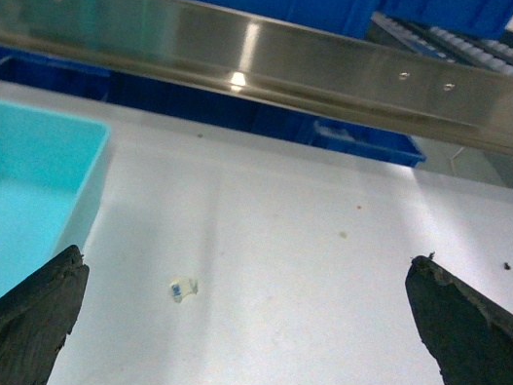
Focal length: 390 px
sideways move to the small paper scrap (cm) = left 3.9
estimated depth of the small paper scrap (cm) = 36.6
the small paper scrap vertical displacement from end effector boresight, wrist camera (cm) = down 20.8
